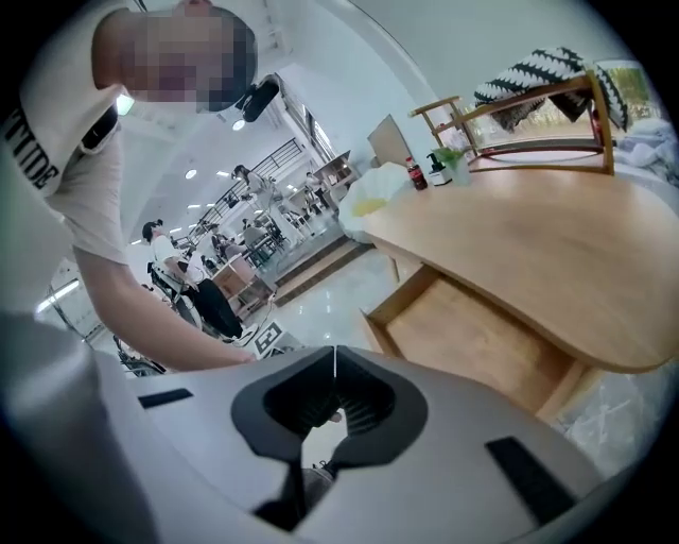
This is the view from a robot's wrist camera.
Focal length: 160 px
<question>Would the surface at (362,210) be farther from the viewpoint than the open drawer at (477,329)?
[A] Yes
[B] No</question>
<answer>A</answer>
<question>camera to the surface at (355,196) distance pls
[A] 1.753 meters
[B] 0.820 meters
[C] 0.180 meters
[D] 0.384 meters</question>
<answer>A</answer>
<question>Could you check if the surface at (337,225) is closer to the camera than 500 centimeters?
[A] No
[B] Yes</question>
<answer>B</answer>
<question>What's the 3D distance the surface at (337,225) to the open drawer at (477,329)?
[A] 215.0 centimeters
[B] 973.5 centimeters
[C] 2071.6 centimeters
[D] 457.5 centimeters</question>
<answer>A</answer>
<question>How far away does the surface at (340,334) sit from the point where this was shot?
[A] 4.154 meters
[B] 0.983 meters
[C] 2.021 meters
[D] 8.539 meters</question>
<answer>B</answer>
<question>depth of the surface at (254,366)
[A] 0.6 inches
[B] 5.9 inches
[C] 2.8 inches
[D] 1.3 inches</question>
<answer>C</answer>
